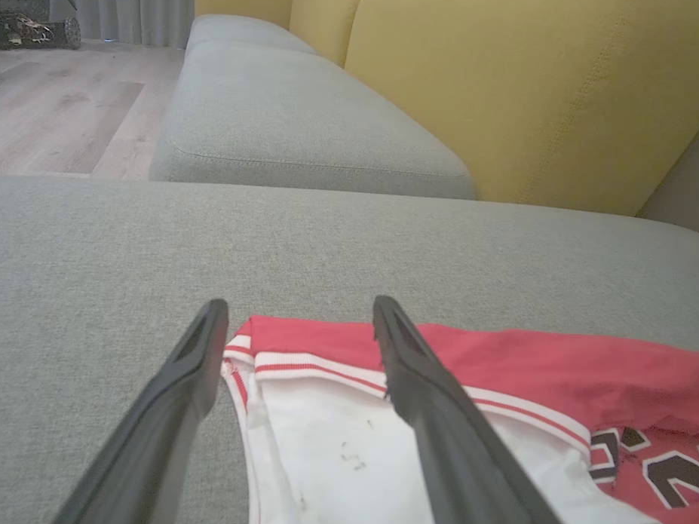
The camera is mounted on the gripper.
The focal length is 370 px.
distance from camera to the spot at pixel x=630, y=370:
0.203 meters
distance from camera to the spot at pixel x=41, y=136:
1.182 meters
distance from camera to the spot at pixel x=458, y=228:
0.384 meters
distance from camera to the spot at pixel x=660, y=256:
0.441 meters
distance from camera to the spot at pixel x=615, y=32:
0.565 meters
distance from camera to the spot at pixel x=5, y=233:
0.234 meters
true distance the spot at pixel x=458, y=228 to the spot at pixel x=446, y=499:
0.343 meters
